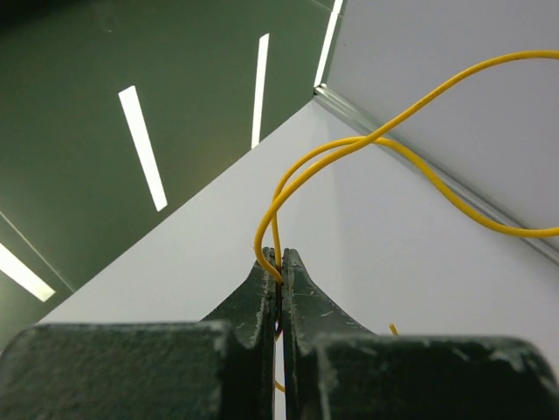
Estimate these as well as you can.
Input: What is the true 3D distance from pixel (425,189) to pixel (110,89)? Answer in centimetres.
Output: Around 85.4 cm, point to point.
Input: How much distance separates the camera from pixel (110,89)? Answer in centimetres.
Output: It's roughly 102.8 cm from the lens.
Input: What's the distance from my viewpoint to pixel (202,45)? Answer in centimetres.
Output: Close to 118.3 cm.
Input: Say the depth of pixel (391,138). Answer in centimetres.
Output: It's 84.5 cm away.
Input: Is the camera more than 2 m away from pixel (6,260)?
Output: Nope
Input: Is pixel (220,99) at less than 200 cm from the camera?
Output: Yep
